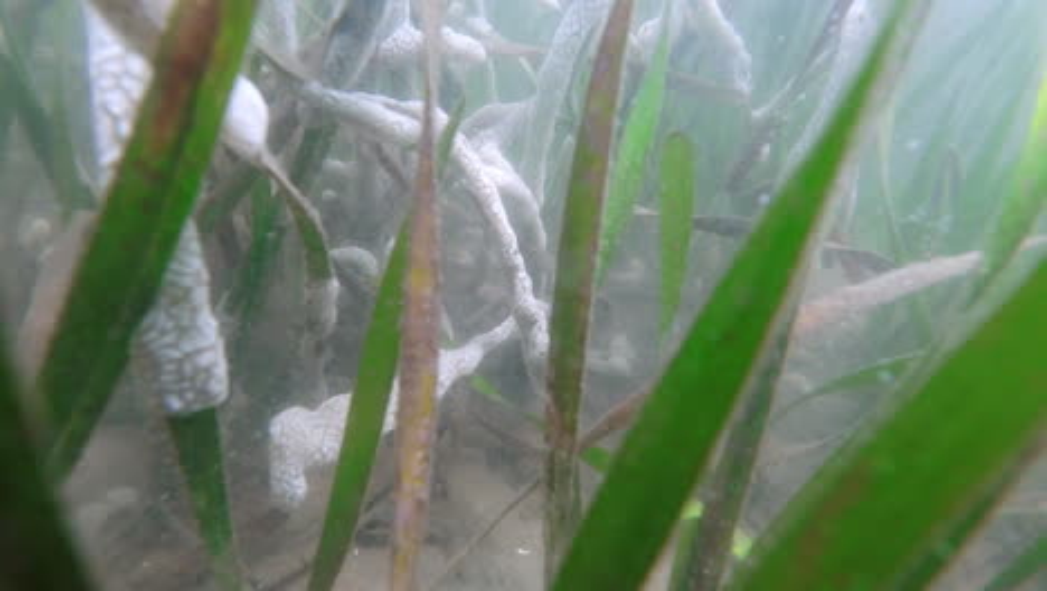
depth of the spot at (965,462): 11.4 cm
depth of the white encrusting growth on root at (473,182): 28.0 cm
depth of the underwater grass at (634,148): 25.6 cm
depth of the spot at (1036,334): 11.3 cm
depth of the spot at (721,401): 13.3 cm
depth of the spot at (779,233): 13.4 cm
